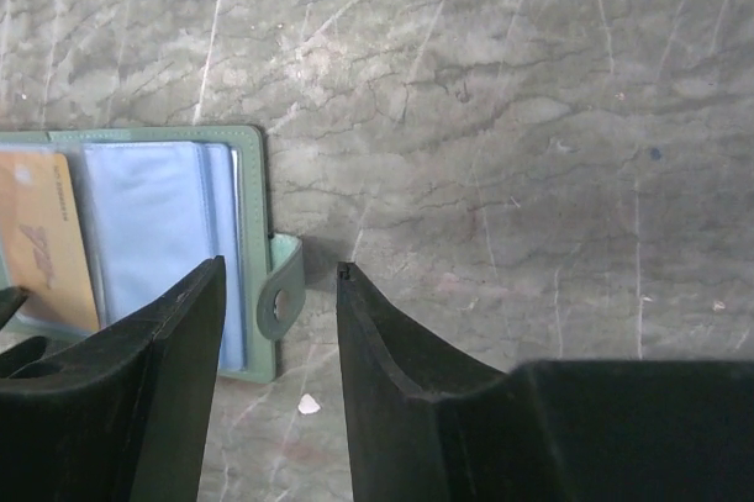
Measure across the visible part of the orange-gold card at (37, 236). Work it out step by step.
Physical size ≈ 8.5 cm
Edges: (21, 152), (55, 322)
Apparent size = √((55 − 21)² + (322 − 152)²) = 173 px
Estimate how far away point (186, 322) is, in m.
0.098
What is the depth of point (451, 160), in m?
0.174
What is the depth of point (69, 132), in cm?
23.1
